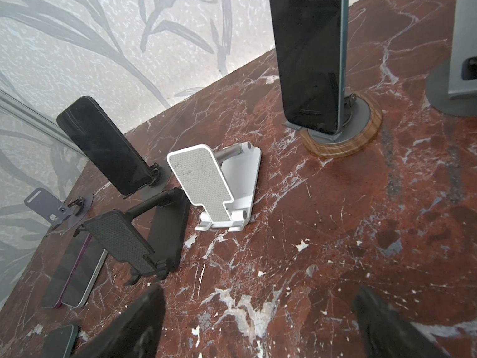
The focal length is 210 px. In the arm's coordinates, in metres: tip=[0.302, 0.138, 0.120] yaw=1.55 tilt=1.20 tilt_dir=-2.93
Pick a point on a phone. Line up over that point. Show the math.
Phone: at (305, 56)
Spot straight below the gripper: (324, 319)
Gap right in the picture ≈ 0.049 m, after correcting for the viewing angle (in raw pixels, the point is left of the landing spot)
Gap up in the picture ≈ 0.169 m
Picture right, in the arm's axes = (cos(yaw), sin(yaw)) = (cos(1.55), sin(1.55)) = (0.021, 1.000)
Picture up, in the arm's axes = (-sin(yaw), cos(yaw)) = (-1.000, 0.021)
Move = gap right × picture right + gap up × picture up = 0.049 × (0.021, 1.000) + 0.169 × (-1.000, 0.021) = (-0.168, 0.053) m
Target = tip + move = (0.302, 0.138) + (-0.168, 0.053) = (0.134, 0.191) m
Distance to move = √((-0.168)² + 0.053²) = 0.176 m
Lined up before the move (within 0.02 m)? 0.176 ≥ 0.02, so no
